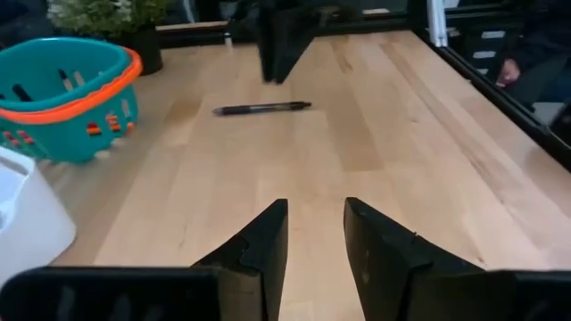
<question>Question for the scene: gripper goes 80 centimeters ahead in its facing direction — is the black pen still beyond it? Format: JSON</question>
<answer>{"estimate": false}</answer>
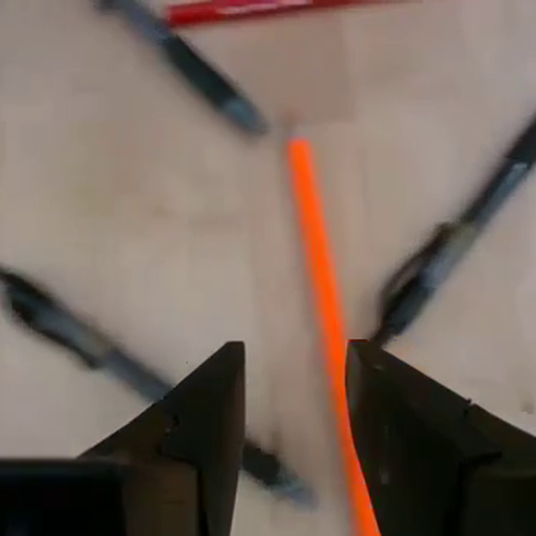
<question>Question for the scene: gripper goes 3 centimeters ahead in its facing direction — is the black pen at pixel (420, 277) still beyond it? Format: JSON</question>
<answer>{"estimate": true}</answer>
